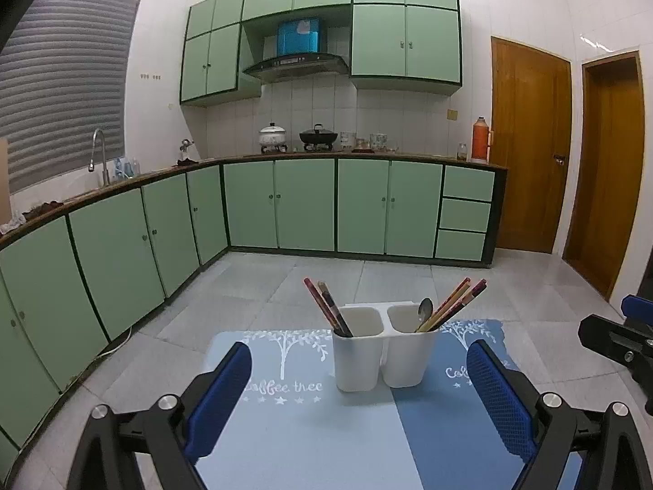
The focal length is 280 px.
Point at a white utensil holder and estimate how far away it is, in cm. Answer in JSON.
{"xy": [385, 341], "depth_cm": 35.9}
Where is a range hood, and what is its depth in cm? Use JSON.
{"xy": [287, 67], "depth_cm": 166.0}
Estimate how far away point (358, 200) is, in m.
1.899
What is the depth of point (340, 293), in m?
1.651
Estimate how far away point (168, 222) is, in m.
1.376
